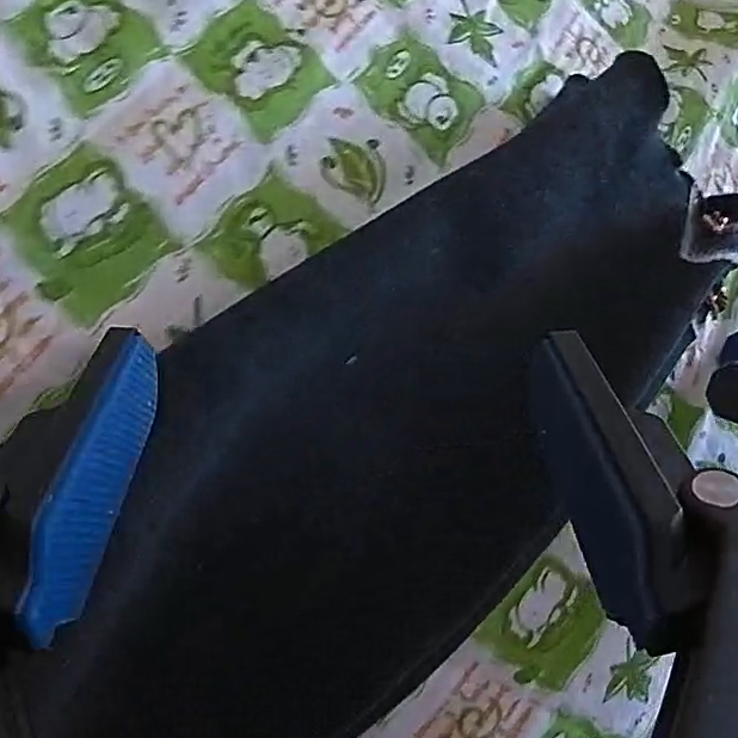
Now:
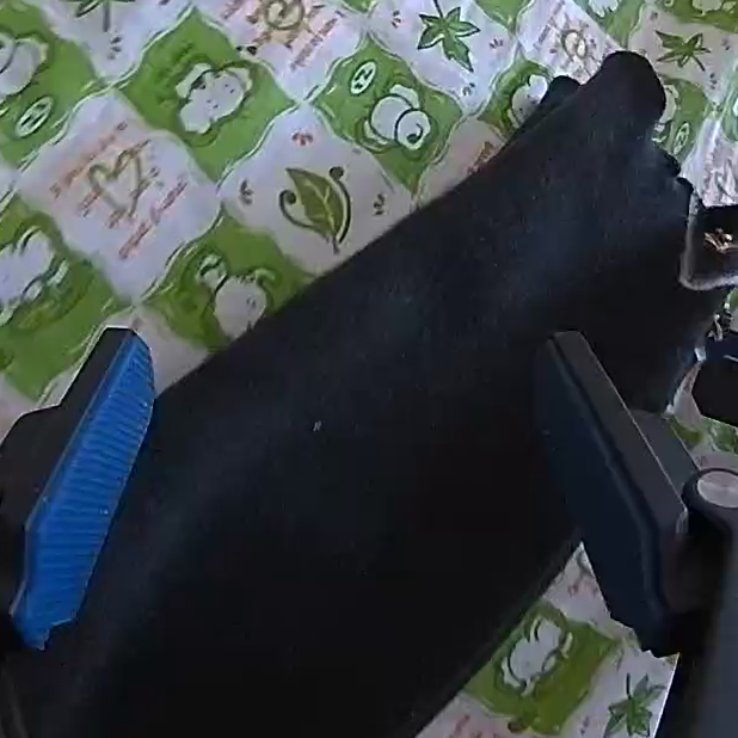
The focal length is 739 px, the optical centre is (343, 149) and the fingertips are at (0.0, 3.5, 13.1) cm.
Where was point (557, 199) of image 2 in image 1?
[570, 178]
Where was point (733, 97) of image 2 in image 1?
[733, 106]
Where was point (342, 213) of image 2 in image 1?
[376, 179]
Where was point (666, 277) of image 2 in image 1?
[668, 252]
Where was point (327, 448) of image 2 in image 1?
[357, 383]
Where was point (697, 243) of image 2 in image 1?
[697, 224]
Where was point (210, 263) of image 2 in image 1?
[258, 214]
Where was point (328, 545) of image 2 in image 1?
[353, 477]
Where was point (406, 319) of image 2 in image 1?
[435, 267]
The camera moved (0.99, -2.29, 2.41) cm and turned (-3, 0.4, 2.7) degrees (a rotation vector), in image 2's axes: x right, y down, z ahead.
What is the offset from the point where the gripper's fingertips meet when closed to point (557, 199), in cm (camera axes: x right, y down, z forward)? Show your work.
Match in image 1: (570, 178)
Lens distortion: small
Without the rotation = (570, 178) rotated by (3, -0.4, -2.7) degrees = (564, 129)
Parallax in y = 129 − 199 = -70 px
Pixels from centre = 129 − 149 = -20 px
Depth = (focal length × move down − pixels from centre × move ahead) ÷ parallax = (739 × (-2.29) − (-20) × 2.41) ÷ (-70) = (-1692.31 − (-48.2)) ÷ (-70) = -1644.11 ÷ (-70) = 23.5 cm
Right of the camera ≈ 7.0 cm
Down from the camera ≈ 1.7 cm
From the fingertips = (right, down, depth) − fingertips = (7.0, 1.7, 23.5) − (0.0, 3.5, 13.1) = (7.0, -1.8, 10.4) cm
Between the fingers? no
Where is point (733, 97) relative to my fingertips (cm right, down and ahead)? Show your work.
Match in image 1: (733, 106)
Lens distortion: large, but it has little effect on this depth
Without the rotation = (733, 106) rotated by (3, -0.4, -2.7) degrees = (725, 49)
Parallax in y = 49 − 97 = -48 px
Pixels from centre = 49 − 149 = -100 px
Depth = (focal length × move down − pixels from centre × move ahead) ÷ parallax = (739 × (-2.29) − (-100) × 2.41) ÷ (-48) = (-1692.31 − (-241)) ÷ (-48) = -1451.31 ÷ (-48) = 30.2 cm
Right of the camera ≈ 17.8 cm
Down from the camera ≈ -2.4 cm
From the fingertips = (right, down, depth) − fingertips = (17.8, -2.4, 30.2) − (0.0, 3.5, 13.1) = (17.8, -5.9, 17.1) cm
Between the fingers? no
